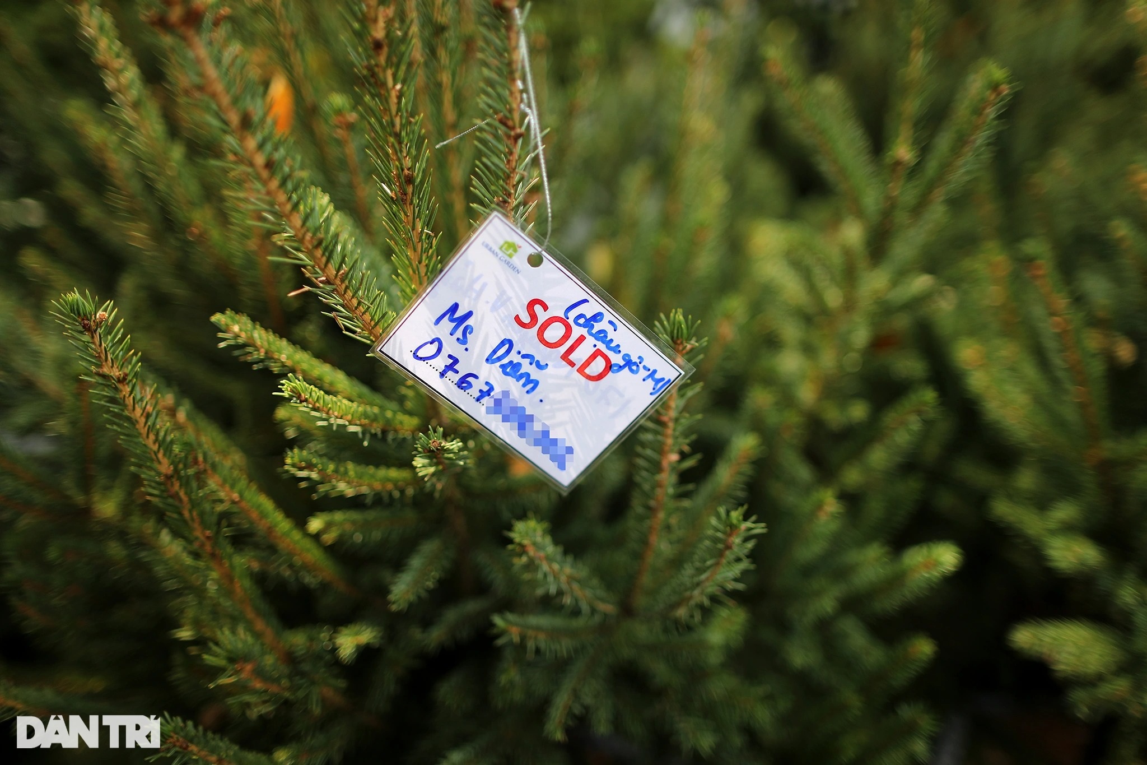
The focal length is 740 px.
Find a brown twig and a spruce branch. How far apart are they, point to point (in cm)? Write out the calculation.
Brown twig: pixel (170, 477), depth ~ 27.7 cm
Spruce branch: pixel (157, 448), depth ~ 27.2 cm
Offset in the image plane ~ 1.2 cm
Depth offset = 27.7 - 27.2 = 0.5 cm
Distance = sqrt(offset in the image plane**2 + depth offset**2) = sqrt(1.2**2 + 0.5**2) = 1.3 cm
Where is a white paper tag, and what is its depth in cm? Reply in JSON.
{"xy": [532, 351], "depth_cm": 27.5}
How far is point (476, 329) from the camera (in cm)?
27.0
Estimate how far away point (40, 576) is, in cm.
34.6
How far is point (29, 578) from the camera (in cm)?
34.4
